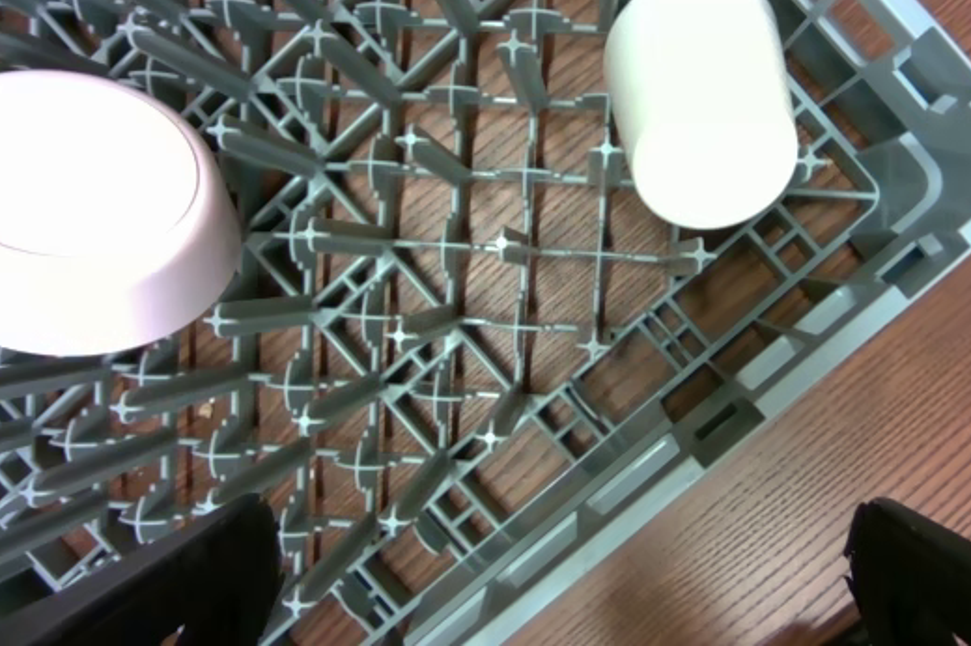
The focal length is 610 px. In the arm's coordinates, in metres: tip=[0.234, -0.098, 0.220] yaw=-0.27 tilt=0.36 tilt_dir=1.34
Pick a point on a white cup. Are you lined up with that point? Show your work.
White cup: pixel (107, 234)
Spot straight below the gripper: (571, 346)
Error right in the picture ≈ -0.176 m
Error up in the picture ≈ 0.053 m
Picture right, in the arm's axes = (cos(yaw), sin(yaw)) = (cos(-0.27), sin(-0.27)) = (0.964, -0.267)
Picture up, in the arm's axes = (-sin(yaw), cos(yaw)) = (0.267, 0.964)
Move = error right · picture right + error up · picture up = -0.176 · (0.964, -0.267) + 0.053 · (0.267, 0.964) = (-0.156, 0.098) m
New position = tip + move = (0.234, -0.098) + (-0.156, 0.098) = (0.078, 0.000) m
Length of the move = √((-0.156)² + 0.098²) = 0.184 m
Lined up (within 0.02 m)? 0.184 ≥ 0.02, so no
